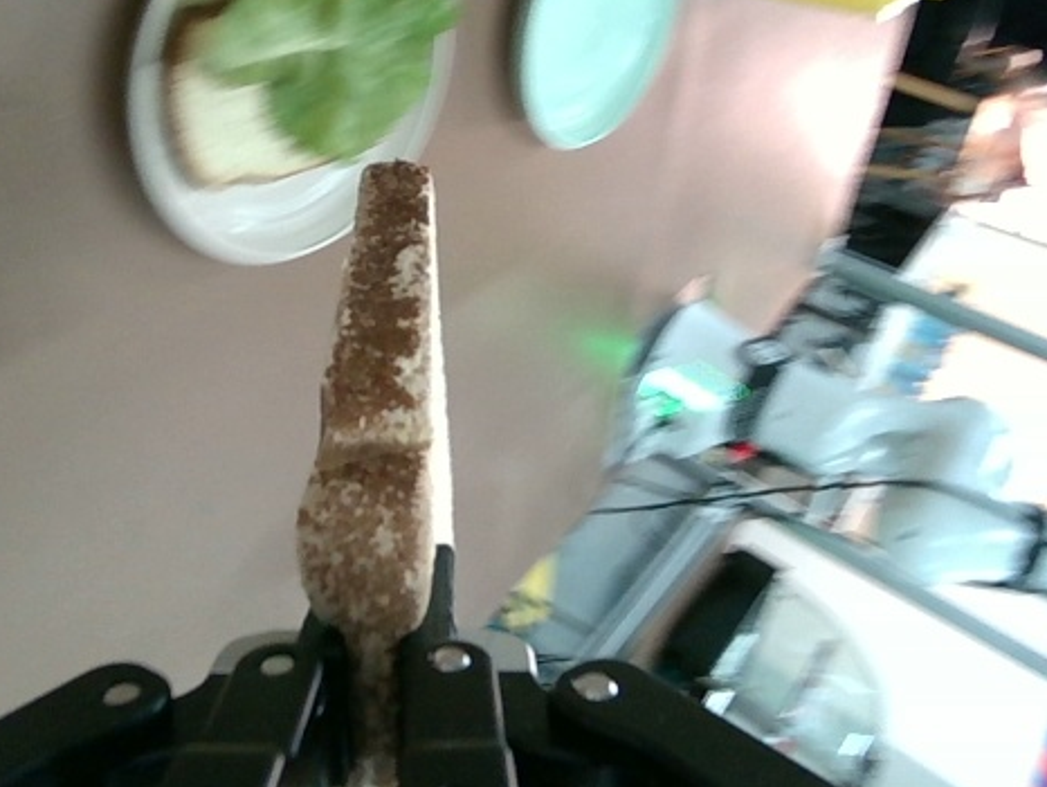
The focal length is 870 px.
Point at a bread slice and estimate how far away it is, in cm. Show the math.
Location: (225, 138)
Opposite edges: (174, 147), (257, 86)
Size in the image = √((257 - 174)² + (147 - 86)²) = 103 px
Actual size ≈ 4.9 cm
Distance = focal length · actual size / size in the image = 870 · 4.9 / 103 = 41.4 cm
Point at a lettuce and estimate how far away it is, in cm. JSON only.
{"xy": [331, 25], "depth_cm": 42.0}
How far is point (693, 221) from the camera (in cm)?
104.1
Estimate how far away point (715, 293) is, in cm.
121.6
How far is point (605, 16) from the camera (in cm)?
68.3
